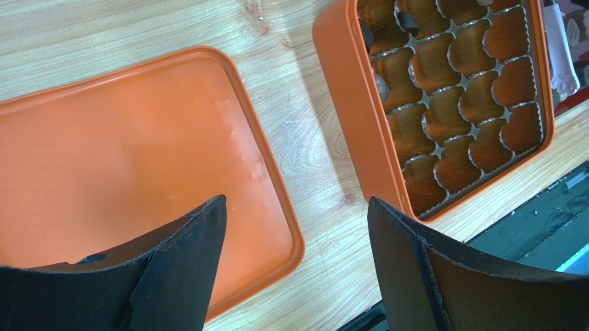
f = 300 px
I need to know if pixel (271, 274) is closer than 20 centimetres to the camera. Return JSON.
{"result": false}
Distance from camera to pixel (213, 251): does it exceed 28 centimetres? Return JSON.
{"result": false}
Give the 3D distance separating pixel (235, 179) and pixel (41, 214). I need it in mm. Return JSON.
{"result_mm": 124}
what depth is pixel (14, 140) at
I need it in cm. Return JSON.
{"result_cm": 17.8}
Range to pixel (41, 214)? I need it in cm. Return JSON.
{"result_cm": 18.7}
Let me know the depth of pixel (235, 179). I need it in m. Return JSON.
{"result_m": 0.229}
